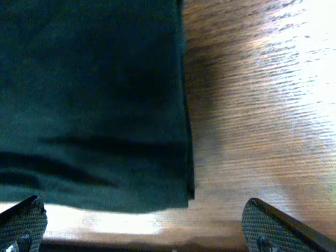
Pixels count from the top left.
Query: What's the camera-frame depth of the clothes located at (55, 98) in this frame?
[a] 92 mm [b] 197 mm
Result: [a]
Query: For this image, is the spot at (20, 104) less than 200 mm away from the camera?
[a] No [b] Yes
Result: [b]
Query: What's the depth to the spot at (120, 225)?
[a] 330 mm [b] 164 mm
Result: [b]
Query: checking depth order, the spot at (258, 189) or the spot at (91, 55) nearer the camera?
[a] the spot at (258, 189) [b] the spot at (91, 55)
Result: [b]
